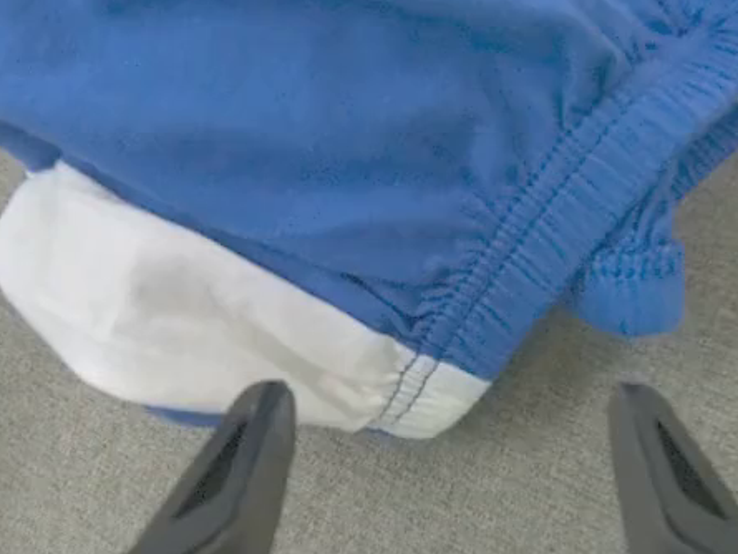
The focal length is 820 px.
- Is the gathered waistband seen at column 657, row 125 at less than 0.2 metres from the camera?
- yep
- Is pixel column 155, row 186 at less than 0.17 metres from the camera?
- yep
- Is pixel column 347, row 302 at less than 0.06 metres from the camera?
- nope
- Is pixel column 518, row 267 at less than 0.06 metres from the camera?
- nope
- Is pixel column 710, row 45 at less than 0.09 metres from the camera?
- nope
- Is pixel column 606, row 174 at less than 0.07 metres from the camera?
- nope
